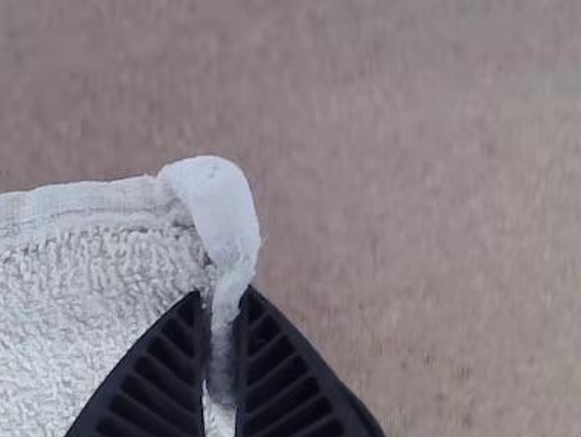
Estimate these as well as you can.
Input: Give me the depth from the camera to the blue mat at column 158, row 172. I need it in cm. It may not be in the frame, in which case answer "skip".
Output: skip
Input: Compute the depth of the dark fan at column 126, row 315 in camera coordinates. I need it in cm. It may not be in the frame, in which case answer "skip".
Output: skip
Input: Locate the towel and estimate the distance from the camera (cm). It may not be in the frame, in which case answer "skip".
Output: column 47, row 309, 16.3cm
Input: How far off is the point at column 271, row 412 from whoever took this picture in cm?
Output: 11.9
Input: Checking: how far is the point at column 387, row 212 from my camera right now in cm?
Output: 17.2
